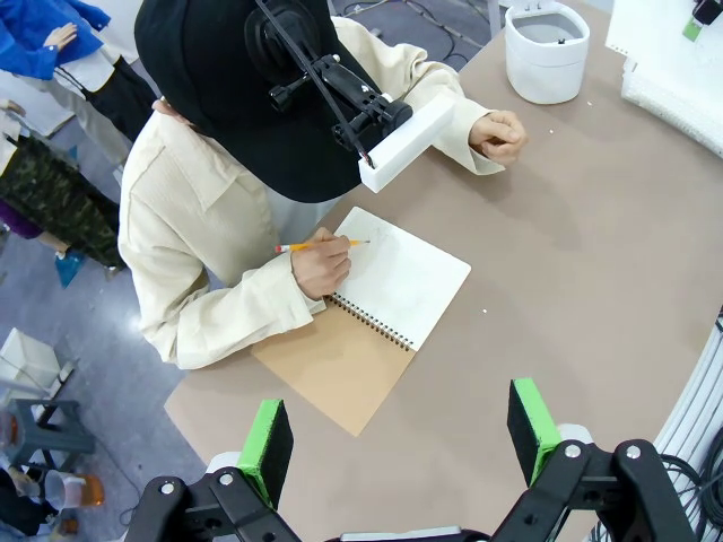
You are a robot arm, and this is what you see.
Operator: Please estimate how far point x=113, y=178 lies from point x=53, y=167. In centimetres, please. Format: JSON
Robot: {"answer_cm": 86.5}
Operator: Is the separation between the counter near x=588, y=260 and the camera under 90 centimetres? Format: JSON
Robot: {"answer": true}
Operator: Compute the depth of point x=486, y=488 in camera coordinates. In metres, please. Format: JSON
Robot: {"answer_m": 0.448}
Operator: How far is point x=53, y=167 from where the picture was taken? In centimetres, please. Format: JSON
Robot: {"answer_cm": 135.8}
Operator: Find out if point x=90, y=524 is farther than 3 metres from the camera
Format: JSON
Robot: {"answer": false}
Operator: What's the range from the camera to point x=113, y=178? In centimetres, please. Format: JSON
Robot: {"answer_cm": 218.1}
